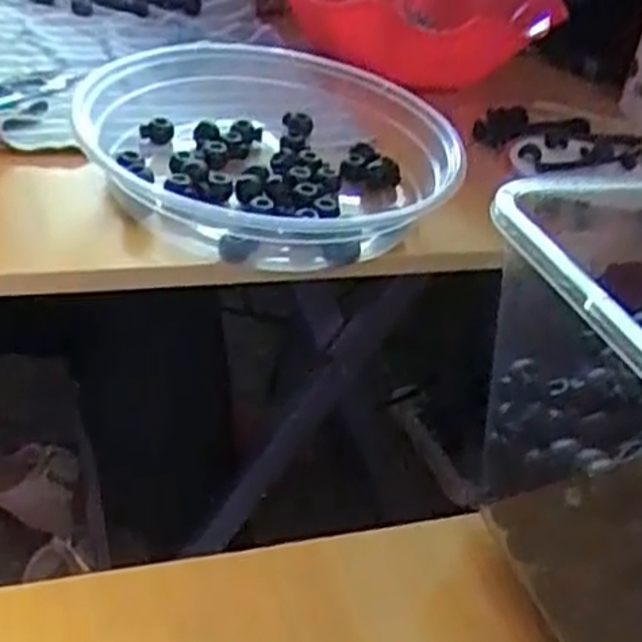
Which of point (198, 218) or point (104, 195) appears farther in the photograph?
point (104, 195)

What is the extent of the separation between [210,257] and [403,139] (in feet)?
0.640

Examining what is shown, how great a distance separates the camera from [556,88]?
848 millimetres

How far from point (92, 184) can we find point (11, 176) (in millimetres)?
45

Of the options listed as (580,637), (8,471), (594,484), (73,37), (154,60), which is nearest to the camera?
(594,484)

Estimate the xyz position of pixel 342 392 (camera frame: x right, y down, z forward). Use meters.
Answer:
(0.017, 0.057, 0.715)

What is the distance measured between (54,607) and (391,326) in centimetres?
41.4

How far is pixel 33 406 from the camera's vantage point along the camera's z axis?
41.16 inches

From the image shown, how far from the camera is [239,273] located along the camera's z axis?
17.46 inches

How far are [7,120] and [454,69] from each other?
406mm

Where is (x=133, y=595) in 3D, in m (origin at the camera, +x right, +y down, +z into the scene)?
(-0.069, 0.100, 0.326)

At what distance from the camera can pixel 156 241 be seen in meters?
0.439

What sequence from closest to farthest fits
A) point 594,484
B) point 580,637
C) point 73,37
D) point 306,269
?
1. point 594,484
2. point 580,637
3. point 306,269
4. point 73,37

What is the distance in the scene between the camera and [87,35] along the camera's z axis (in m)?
0.683

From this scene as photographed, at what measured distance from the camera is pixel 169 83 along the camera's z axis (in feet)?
1.865

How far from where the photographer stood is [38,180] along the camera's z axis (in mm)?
485

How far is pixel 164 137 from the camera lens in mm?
534

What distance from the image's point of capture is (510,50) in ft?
2.589

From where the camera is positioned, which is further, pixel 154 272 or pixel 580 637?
pixel 154 272

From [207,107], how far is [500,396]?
1.122 feet

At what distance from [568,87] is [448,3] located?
205mm

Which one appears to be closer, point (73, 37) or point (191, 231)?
point (191, 231)

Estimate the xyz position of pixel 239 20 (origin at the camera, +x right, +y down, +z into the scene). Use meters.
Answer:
(-0.072, -0.267, 0.793)
